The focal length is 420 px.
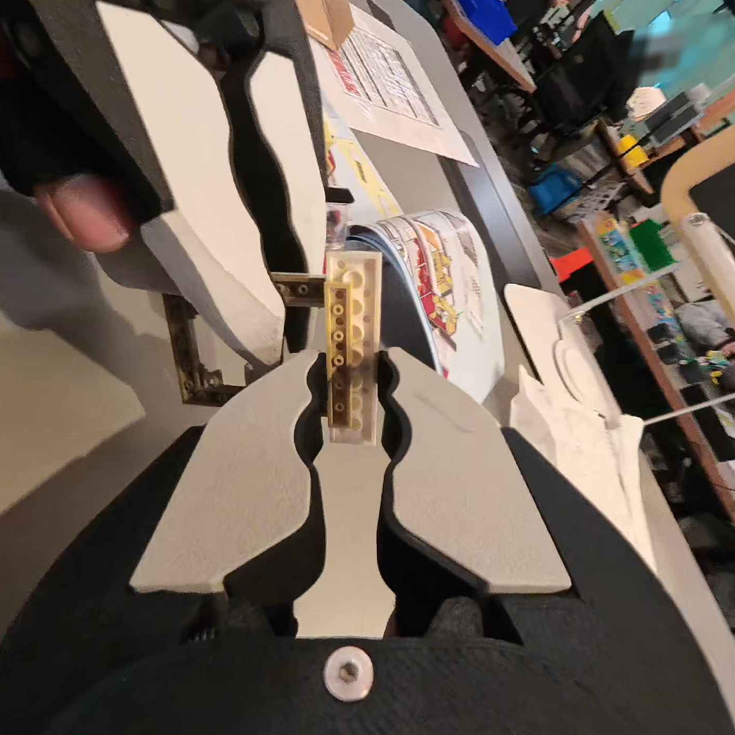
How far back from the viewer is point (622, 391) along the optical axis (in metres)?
1.592

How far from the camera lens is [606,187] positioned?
3.850m

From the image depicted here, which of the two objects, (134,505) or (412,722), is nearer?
(412,722)

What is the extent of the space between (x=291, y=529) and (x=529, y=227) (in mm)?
635

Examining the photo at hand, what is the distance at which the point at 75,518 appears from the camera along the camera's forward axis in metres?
0.144

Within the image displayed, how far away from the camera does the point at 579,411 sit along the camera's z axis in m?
0.422

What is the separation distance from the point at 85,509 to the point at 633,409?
5.818ft

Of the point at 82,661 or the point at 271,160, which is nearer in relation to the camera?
the point at 82,661

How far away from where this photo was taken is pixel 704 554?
64.34 inches

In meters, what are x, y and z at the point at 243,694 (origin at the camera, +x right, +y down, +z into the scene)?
(-0.014, 0.037, 0.046)

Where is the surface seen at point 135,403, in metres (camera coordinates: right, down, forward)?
(-0.098, 0.015, 0.174)

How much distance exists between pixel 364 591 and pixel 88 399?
151mm

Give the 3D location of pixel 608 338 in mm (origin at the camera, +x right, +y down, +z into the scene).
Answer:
(923, -109, 1650)

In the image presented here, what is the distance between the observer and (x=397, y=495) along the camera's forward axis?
0.077 meters

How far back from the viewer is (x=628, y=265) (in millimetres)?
1591

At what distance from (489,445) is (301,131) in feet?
0.382

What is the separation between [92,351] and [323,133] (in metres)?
0.126

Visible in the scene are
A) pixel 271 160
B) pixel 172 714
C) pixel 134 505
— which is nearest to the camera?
pixel 172 714

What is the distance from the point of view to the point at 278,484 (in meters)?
0.079

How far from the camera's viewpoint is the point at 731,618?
2709 mm

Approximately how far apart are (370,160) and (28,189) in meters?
0.337

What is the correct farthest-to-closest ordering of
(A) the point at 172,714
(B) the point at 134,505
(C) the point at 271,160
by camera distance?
1. (C) the point at 271,160
2. (B) the point at 134,505
3. (A) the point at 172,714
